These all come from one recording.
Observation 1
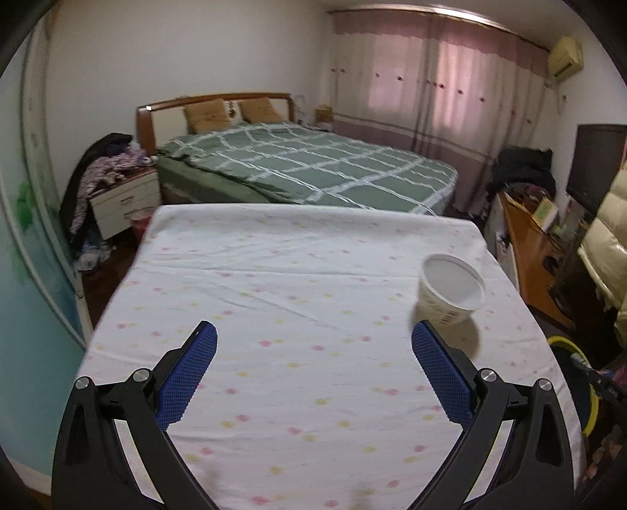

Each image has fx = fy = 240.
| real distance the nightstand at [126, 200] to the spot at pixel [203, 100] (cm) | 122.2 |
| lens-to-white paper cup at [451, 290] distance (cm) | 26.6 |
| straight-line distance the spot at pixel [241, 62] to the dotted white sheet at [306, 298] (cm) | 277.7 |
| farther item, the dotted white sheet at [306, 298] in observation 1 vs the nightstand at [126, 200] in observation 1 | nightstand |
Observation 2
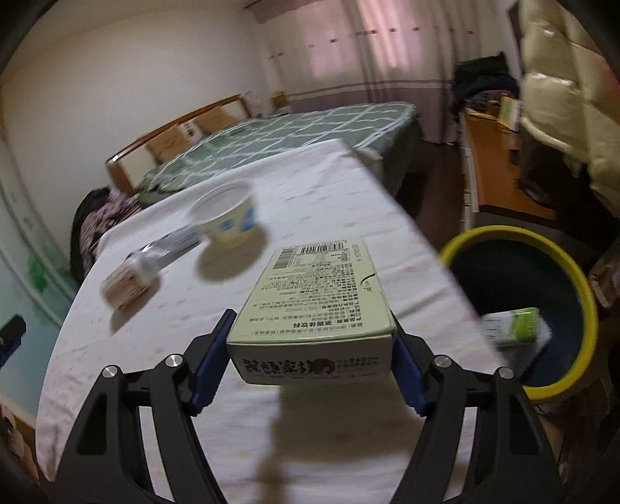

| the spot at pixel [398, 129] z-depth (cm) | 118.1 |
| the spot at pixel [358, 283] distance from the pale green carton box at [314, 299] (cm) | 2.4 |
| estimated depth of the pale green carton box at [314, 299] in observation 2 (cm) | 10.9 |
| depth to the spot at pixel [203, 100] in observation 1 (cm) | 179.3 |
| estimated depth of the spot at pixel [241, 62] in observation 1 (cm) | 186.8 |
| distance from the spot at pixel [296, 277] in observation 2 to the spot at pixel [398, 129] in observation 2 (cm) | 138.7 |
